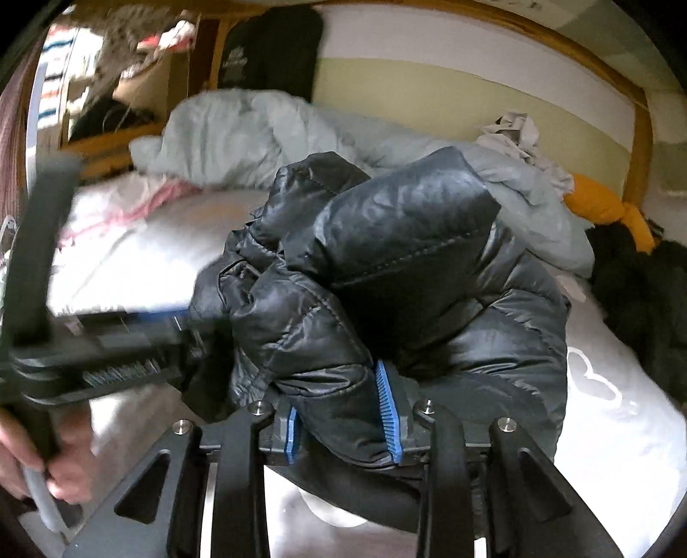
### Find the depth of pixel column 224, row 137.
Approx. 63.0 centimeters

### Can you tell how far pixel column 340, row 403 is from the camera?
Approx. 9.2 centimeters

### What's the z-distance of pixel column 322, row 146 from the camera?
Approx. 56.2 centimeters

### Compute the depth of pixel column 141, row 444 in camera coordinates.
Approx. 13.2 centimeters

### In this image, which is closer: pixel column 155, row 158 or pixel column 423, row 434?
Pixel column 423, row 434

